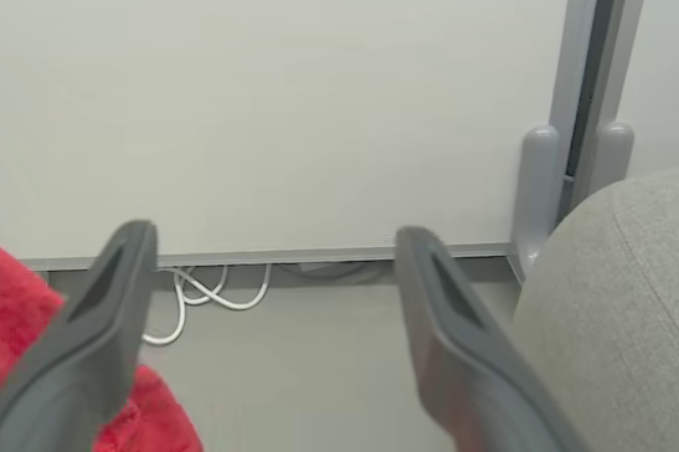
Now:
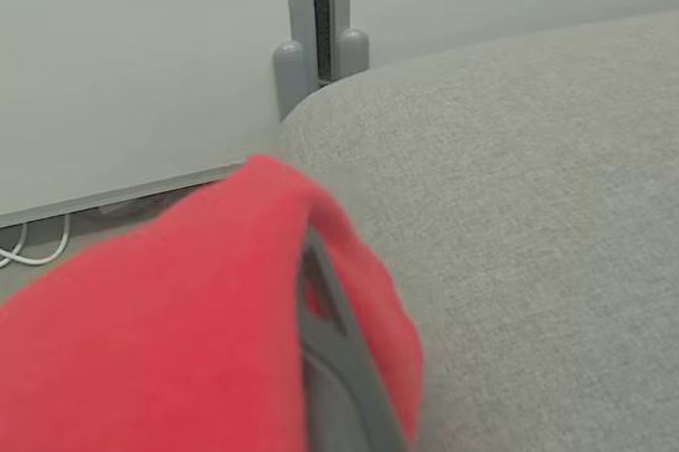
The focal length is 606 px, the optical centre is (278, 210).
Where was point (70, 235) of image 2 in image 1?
[269, 285]
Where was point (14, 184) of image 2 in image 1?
[234, 226]
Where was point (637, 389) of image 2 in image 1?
out of view
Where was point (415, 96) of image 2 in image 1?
out of view
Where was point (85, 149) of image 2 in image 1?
[309, 204]
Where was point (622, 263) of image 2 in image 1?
out of view
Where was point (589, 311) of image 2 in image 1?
out of view
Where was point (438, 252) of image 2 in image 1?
out of view
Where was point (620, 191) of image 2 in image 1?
out of view
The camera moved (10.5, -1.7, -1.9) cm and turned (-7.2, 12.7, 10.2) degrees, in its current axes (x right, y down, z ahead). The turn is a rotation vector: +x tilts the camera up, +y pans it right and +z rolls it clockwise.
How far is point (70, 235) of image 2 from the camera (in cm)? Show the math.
In image 1: (269, 285)
Lens distortion: small
With the camera's turn undone = (269, 285) rotated by (7.2, -12.7, -10.2) degrees = (140, 222)
Disparity in x = 140 - 70 = 70 px
Pixels from centre = 140 - 278 = -138 px
Depth = (focal length * move right - pixels from centre * move ahead) / disparity = (606 * 10.5 - (-138) * (-1.9)) / 70 = (6363 - 262.2) / 70 = 6100.8 / 70 = 87.2 cm
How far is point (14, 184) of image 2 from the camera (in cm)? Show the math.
In image 1: (234, 226)
Lens distortion: small
With the camera's turn undone = (234, 226) rotated by (7.2, -12.7, -10.2) degrees = (91, 169)
Disparity in x = 91 - 14 = 77 px
Pixels from centre = 91 - 278 = -187 px
Depth = (focal length * move right - pixels from centre * move ahead) / disparity = (606 * 10.5 - (-187) * (-1.9)) / 77 = (6363 - 355.3) / 77 = 6007.7 / 77 = 78.0 cm
